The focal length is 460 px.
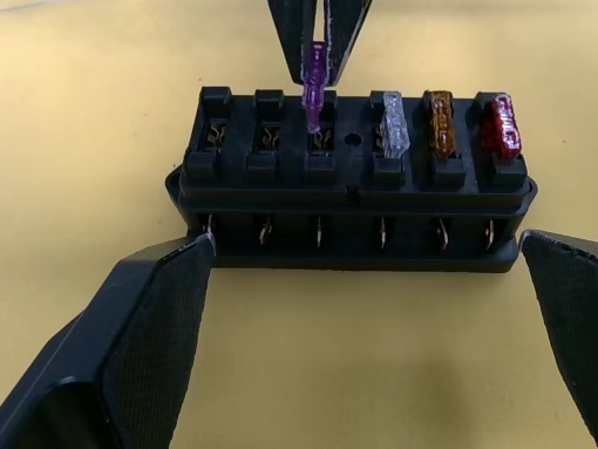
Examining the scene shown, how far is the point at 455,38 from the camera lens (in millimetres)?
187

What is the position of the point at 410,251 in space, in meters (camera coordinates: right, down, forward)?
(0.031, 0.007, 0.131)

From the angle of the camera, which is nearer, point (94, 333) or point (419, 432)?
point (94, 333)

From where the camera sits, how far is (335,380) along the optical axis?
0.393 ft

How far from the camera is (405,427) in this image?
0.112 metres

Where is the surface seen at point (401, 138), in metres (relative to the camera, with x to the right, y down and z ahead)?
(0.026, -0.022, 0.118)

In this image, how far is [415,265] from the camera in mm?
132

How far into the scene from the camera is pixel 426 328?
126mm

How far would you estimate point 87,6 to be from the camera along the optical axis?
22.0cm

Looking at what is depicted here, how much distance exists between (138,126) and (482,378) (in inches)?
5.59

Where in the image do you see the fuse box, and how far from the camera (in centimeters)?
[351,181], 12.2 centimeters

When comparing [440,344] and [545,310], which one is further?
[440,344]

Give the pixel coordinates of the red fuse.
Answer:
[501, 128]

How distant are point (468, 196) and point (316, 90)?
0.156 ft

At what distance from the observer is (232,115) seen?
13.5 centimetres

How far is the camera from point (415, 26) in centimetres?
19.3

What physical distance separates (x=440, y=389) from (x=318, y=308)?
3.8 centimetres

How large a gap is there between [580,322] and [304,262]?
7.4 centimetres
